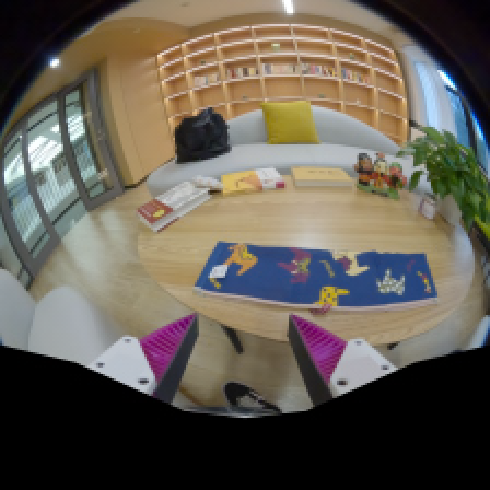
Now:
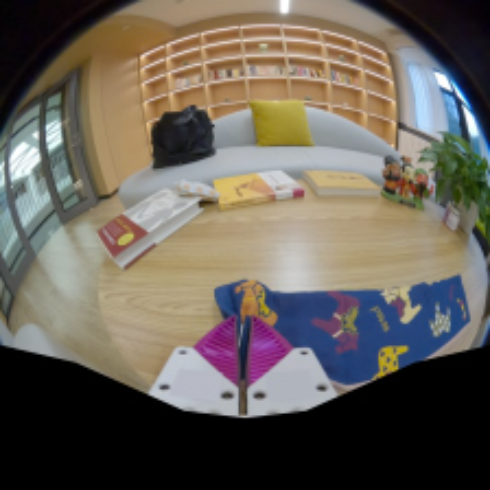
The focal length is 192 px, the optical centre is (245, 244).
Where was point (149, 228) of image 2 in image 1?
[175, 207]
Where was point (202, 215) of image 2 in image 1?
[211, 200]
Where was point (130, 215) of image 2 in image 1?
[161, 199]
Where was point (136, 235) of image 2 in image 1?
[166, 211]
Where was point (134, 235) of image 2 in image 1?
[164, 211]
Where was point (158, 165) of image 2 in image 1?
[181, 160]
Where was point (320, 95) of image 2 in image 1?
[333, 92]
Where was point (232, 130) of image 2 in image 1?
[246, 129]
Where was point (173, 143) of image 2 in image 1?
[194, 142]
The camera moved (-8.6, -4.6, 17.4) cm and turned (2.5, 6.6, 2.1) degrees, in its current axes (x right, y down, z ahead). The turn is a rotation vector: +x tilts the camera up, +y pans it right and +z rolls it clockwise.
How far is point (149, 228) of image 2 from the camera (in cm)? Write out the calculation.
Match in image 1: (175, 207)
Lens distortion: too large to triangulate
Depth by eye ≈ 31.8 cm
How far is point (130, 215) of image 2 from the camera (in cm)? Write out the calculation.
Match in image 1: (161, 199)
Lens distortion: too large to triangulate
Depth by eye ≈ 36.5 cm
